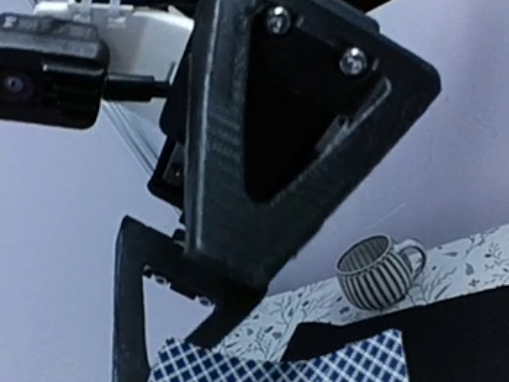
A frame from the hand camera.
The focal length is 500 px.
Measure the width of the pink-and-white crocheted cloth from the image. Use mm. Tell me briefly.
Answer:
I don't see the pink-and-white crocheted cloth anywhere in the frame.
